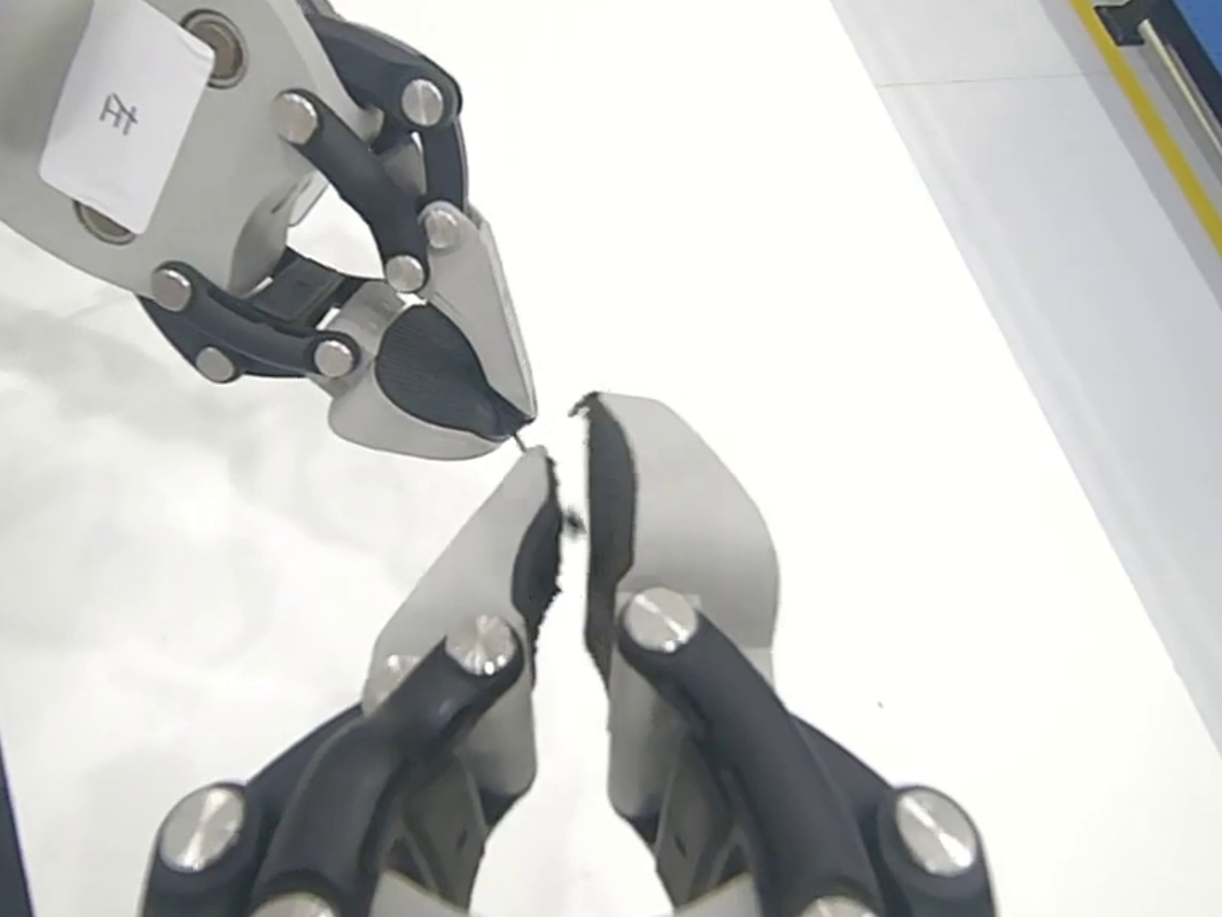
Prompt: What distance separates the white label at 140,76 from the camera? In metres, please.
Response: 0.13

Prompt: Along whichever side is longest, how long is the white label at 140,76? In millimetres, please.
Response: 37

